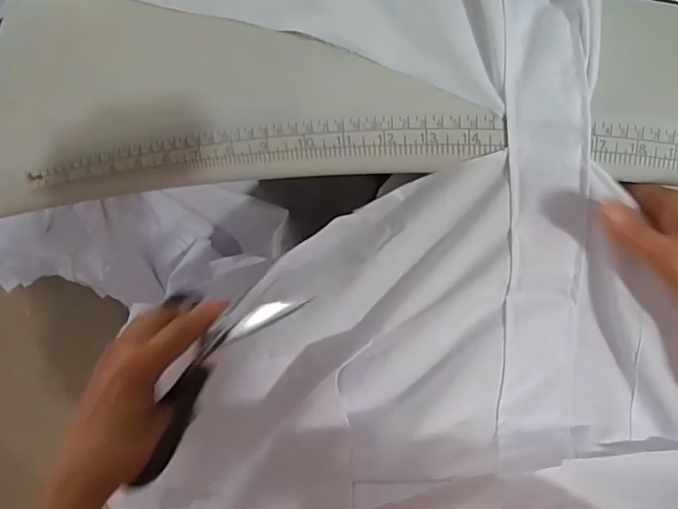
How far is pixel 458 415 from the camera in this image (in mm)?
335

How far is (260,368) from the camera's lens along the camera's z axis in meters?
0.41

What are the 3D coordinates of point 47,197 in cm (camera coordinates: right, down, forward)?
(-24.4, -5.9, 40.2)

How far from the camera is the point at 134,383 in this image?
0.948 ft

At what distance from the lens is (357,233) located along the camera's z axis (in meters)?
0.37

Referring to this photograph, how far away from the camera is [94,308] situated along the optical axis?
48.84 inches

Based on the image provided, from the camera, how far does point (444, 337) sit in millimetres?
353

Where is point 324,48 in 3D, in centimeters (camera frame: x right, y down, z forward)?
(-1.2, -13.5, 33.0)

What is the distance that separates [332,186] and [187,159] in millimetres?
375

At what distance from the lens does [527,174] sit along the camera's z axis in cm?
30.8

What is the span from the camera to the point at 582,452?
29.0 centimetres

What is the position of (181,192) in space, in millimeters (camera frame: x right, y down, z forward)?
(-207, -88, 687)

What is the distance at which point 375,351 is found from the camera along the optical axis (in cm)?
36.5
